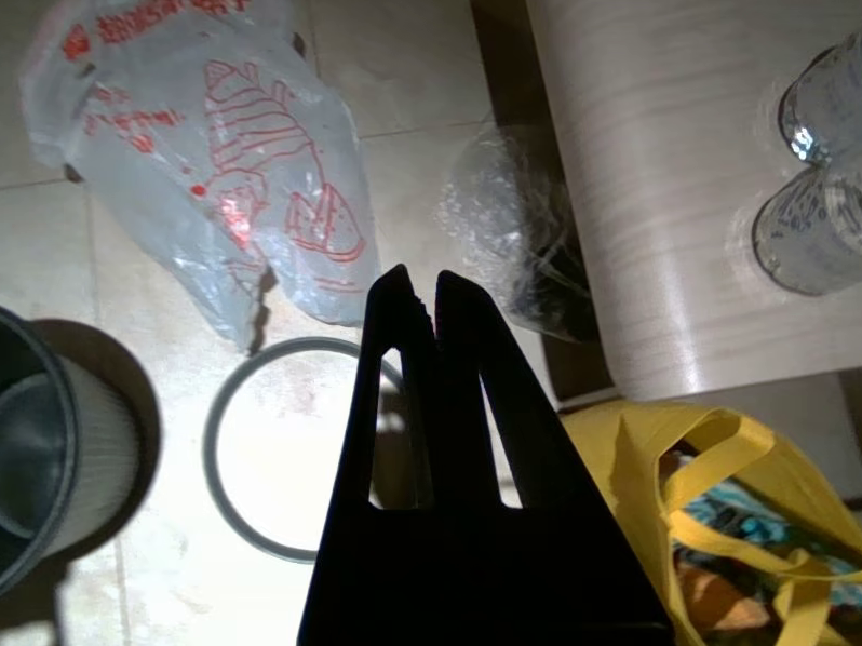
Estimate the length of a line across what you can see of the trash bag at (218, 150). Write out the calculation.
Actual span ~ 27.1 cm
Edges: (133, 239), (305, 62)
Span in the image = sqrt((305 - 133)**2 + (239 - 62)**2) = 247 px
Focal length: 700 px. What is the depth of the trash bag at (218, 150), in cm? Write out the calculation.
Depth = focal length * actual span / span in the image = 700 * 27.1 / 247 = 76.8 cm
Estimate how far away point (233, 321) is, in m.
0.736
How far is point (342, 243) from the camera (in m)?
0.770
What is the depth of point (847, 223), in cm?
36.8
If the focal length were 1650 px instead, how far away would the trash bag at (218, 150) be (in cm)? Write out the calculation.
Depth = focal length * actual span / span in the image = 1650 * 27.1 / 247 = 181.0 cm
